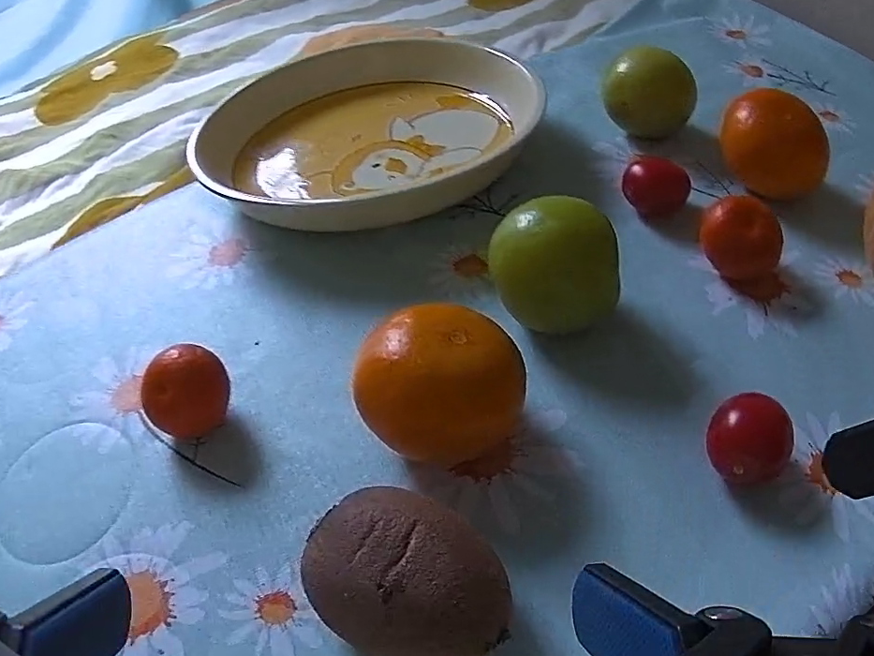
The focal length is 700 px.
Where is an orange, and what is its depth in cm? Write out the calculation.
Position in the image: (439, 377)
Opposite edges: (354, 367), (523, 399)
Span in the image = √((523 - 354)² + (399 - 367)²) = 172 px
Real span ≈ 5.7 cm
Distance = focal length · real span / span in the image = 700 · 5.7 / 172 = 23.2 cm
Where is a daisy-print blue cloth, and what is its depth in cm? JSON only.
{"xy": [28, 469], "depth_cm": 28.5}
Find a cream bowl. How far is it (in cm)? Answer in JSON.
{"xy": [423, 59], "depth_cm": 41.2}
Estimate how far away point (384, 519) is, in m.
0.199
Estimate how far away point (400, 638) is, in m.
0.182
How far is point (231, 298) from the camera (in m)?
0.329
